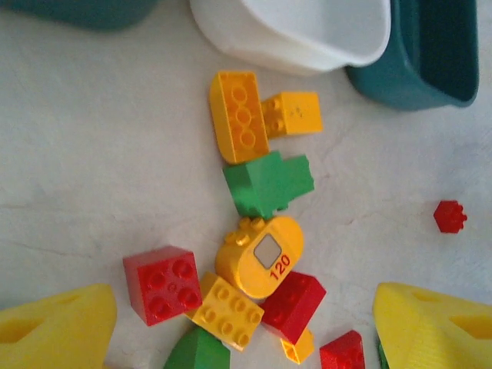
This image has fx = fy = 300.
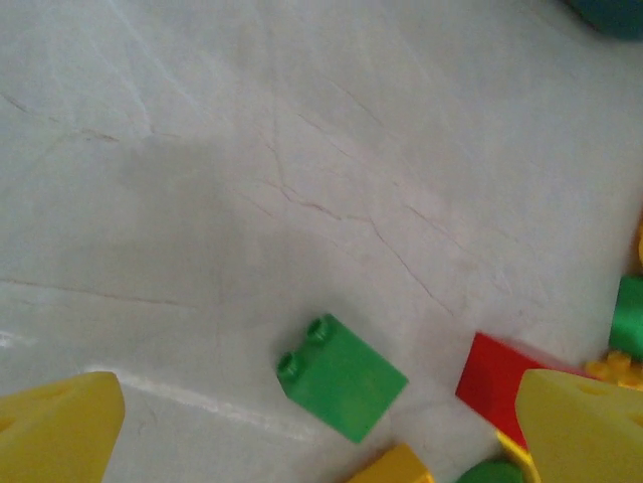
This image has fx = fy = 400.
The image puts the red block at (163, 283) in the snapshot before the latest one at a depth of 16 centimeters.
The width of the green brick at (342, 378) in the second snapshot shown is 4 centimeters.
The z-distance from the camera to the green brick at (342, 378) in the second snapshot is 14 centimeters.
